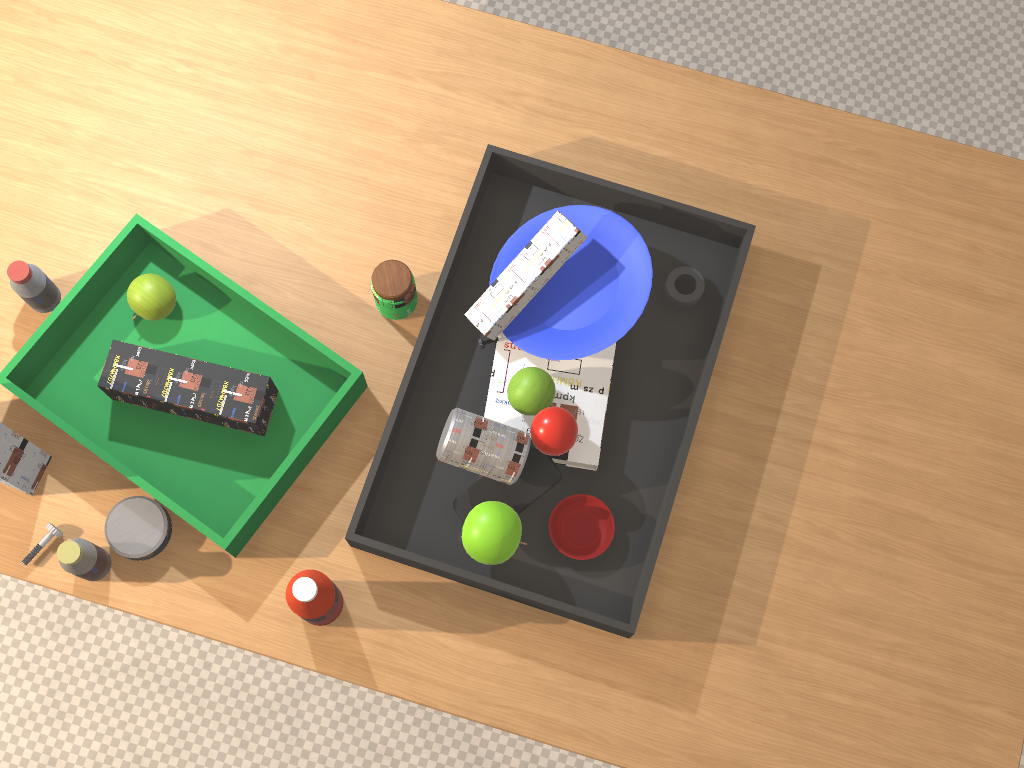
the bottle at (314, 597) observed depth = 5.4 feet
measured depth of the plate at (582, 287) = 6.1 feet
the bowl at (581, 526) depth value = 6.0 feet
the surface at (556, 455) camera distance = 5.8 feet
